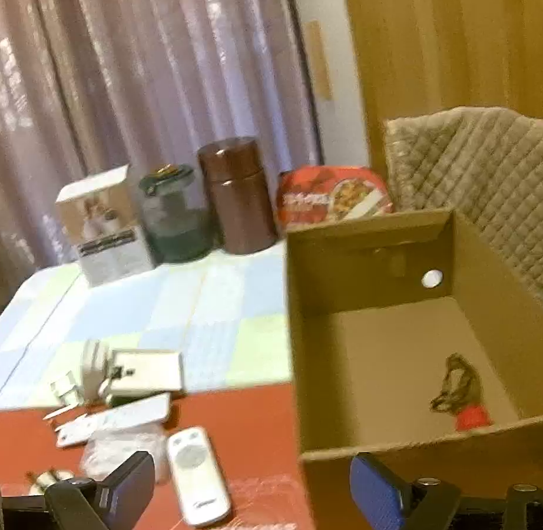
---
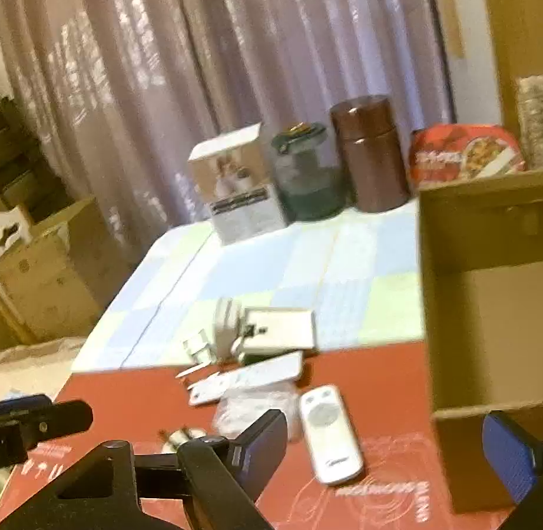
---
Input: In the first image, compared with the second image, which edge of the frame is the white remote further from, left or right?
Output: right
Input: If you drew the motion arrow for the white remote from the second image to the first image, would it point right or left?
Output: left
